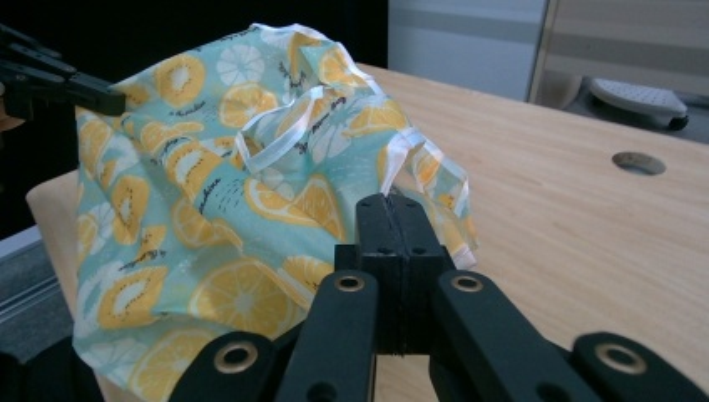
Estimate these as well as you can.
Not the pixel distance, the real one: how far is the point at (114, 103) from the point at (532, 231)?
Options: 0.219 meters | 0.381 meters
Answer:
0.381 meters
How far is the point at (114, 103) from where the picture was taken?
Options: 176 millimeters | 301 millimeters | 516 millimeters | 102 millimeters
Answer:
301 millimeters
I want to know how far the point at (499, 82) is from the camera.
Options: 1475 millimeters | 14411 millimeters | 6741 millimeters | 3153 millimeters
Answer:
1475 millimeters
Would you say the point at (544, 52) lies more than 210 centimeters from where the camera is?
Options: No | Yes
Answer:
No
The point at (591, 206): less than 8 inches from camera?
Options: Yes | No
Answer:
No
